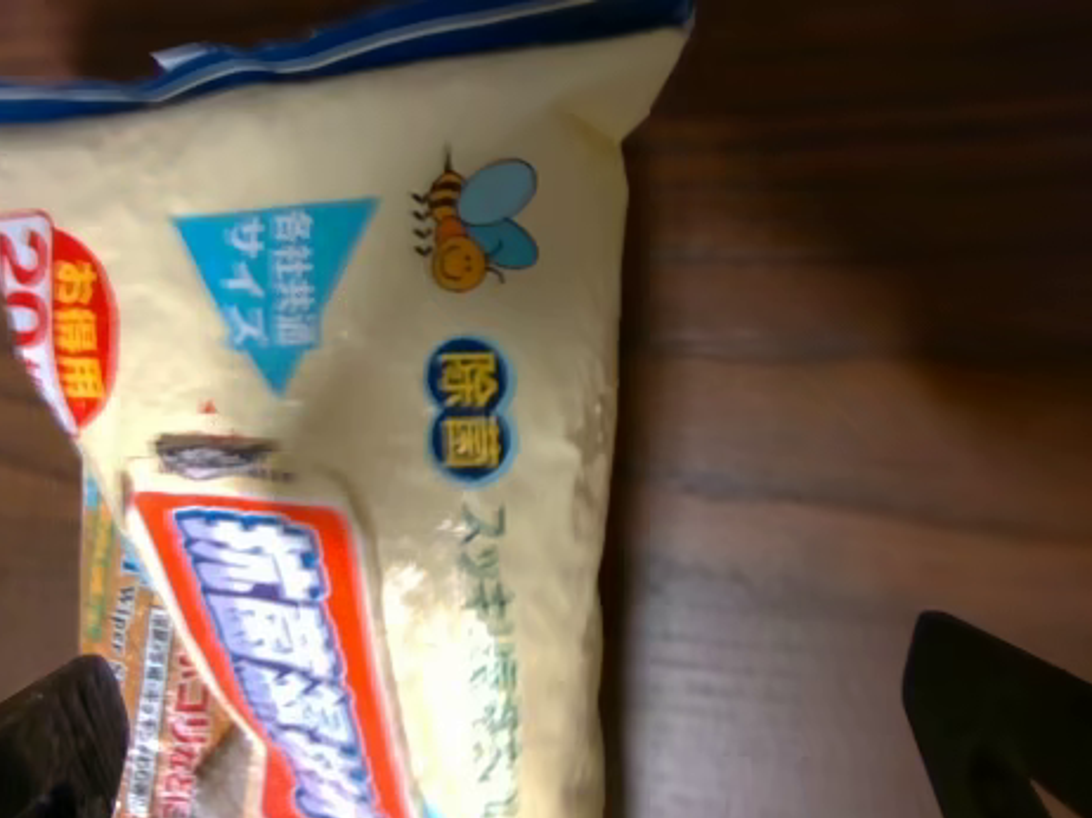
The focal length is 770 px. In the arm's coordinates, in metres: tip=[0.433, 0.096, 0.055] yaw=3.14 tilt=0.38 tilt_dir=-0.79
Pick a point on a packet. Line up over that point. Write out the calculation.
Packet: at (301, 225)
Spot straight below the gripper: (532, 627)
Gap right in the picture ≈ -0.030 m
Gap up in the picture ≈ 0.059 m
Picture right, in the arm's axes = (cos(yaw), sin(yaw)) = (cos(3.14), sin(3.14)) = (-1.000, 0.002)
Picture up, in the arm's axes = (-sin(yaw), cos(yaw)) = (-0.002, -1.000)
Move = gap right × picture right + gap up × picture up = -0.030 × (-1.000, 0.002) + 0.059 × (-0.002, -1.000) = (0.030, -0.059) m
New position = tip + move = (0.433, 0.096) + (0.030, -0.059) = (0.463, 0.037) m
Distance to move = √(0.030² + (-0.059)²) = 0.066 m
Lined up to begin with (within 0.02 m)? 0.066 ≥ 0.02, so no
